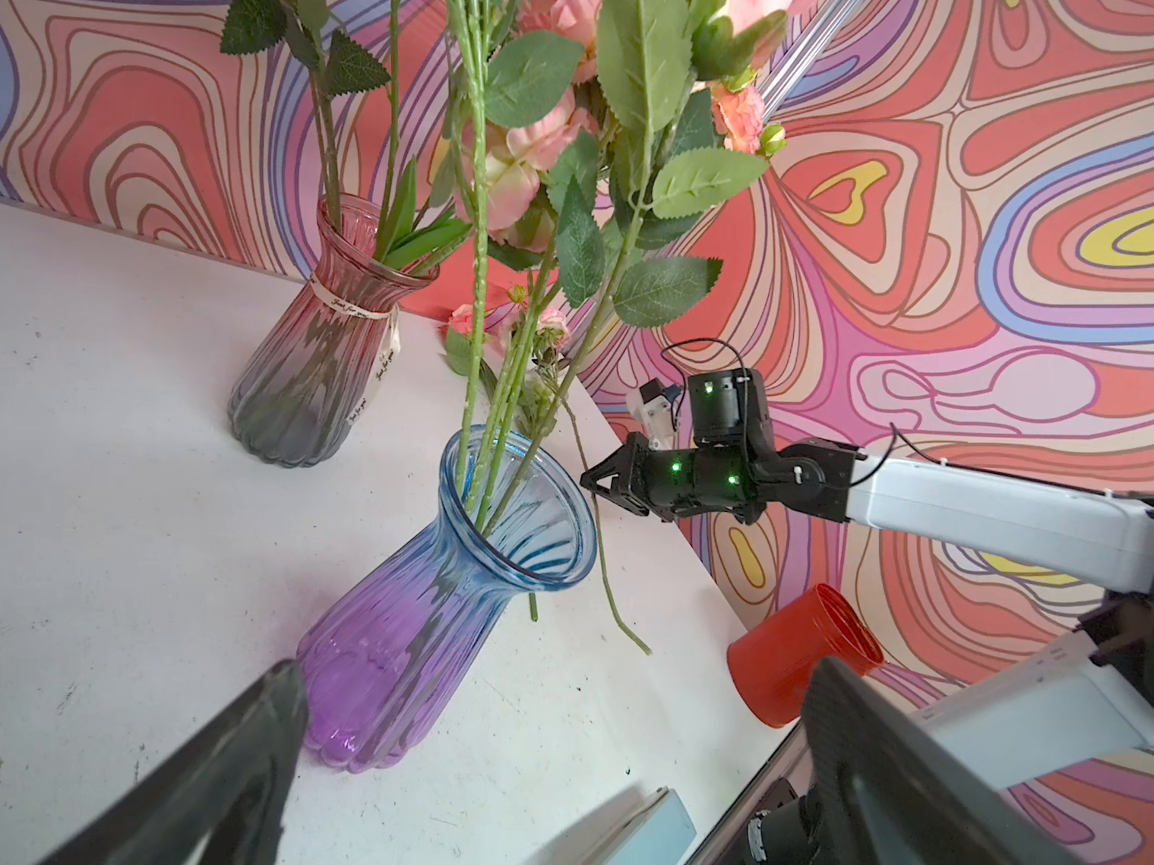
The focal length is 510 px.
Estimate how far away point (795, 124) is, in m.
0.86
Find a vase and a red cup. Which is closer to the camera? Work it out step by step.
Vase: at (386, 654), depth ≈ 29.5 cm
Red cup: at (817, 629), depth ≈ 60.6 cm
Depths: 29.5 < 60.6
Closer: vase
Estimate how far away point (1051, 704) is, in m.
0.36
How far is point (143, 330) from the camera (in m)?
0.47
